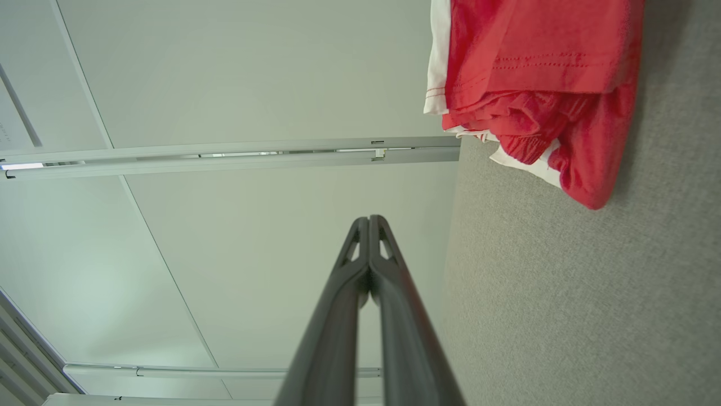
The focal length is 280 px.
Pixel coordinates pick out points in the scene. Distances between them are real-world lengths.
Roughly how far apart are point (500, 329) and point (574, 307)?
11.6 centimetres

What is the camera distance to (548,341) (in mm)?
201

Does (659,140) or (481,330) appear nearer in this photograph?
(659,140)

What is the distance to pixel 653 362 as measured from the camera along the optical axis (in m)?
0.13

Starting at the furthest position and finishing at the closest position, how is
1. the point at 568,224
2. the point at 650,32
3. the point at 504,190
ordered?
the point at 504,190, the point at 568,224, the point at 650,32

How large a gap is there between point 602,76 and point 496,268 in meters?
0.20

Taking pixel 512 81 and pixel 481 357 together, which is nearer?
pixel 512 81

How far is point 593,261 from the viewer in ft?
0.51

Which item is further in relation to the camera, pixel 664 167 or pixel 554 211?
pixel 554 211

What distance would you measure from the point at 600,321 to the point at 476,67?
16.6 centimetres

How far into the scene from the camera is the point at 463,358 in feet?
1.30

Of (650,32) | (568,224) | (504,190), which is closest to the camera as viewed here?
(650,32)

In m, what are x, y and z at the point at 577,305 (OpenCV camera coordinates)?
(0.138, 0.067, 0.171)

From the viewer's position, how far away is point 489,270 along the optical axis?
28.7 centimetres

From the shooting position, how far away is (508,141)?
155 millimetres

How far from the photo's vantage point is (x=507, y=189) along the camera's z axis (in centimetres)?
23.7

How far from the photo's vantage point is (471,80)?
0.17 meters

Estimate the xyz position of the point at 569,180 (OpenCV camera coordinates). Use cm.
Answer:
(11.5, -1.1, 15.0)

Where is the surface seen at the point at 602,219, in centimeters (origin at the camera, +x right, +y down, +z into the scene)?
(13.3, 1.1, 14.8)

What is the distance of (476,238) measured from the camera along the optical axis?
0.32 meters

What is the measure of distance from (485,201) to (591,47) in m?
0.18

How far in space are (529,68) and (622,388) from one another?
17.9 centimetres
